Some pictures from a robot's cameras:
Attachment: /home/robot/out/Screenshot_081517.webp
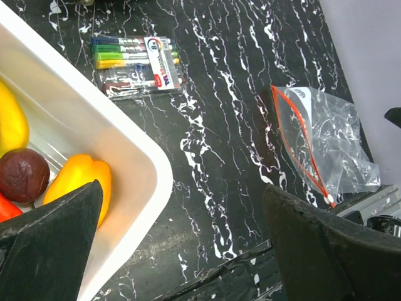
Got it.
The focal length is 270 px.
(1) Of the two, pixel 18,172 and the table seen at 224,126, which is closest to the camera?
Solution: Pixel 18,172
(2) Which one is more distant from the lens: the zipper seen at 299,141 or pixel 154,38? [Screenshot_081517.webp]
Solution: The zipper seen at 299,141
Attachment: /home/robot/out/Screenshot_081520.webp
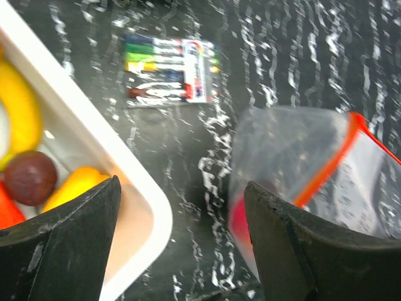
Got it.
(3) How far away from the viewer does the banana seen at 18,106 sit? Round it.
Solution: About 11 inches
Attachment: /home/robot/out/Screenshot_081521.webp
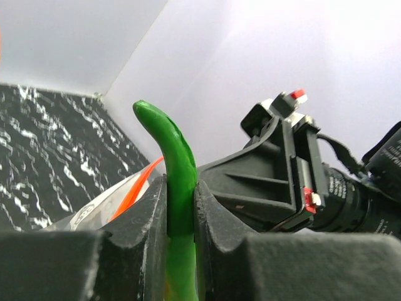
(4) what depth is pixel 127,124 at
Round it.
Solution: About 35 inches
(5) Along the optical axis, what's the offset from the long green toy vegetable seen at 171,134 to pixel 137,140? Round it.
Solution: About 29 inches
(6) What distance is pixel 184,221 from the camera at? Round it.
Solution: About 5 inches
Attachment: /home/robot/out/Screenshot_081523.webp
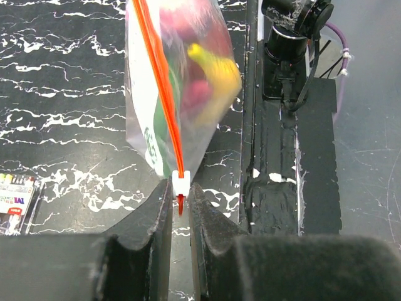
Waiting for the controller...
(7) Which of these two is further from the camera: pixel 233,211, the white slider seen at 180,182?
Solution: Pixel 233,211
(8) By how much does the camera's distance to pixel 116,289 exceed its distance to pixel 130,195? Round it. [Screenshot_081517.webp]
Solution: About 2 inches
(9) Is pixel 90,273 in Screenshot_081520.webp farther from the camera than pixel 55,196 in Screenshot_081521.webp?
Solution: No
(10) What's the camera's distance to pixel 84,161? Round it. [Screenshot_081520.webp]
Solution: About 13 inches
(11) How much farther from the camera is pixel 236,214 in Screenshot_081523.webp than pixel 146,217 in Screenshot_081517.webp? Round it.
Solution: 5 inches
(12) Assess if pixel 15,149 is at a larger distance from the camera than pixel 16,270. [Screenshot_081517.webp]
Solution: Yes
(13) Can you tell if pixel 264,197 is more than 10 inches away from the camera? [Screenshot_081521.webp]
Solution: No
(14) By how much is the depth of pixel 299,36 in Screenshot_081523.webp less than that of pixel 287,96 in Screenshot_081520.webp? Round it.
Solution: 3 inches
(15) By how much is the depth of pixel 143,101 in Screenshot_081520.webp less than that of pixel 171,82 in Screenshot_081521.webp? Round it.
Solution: 17 inches
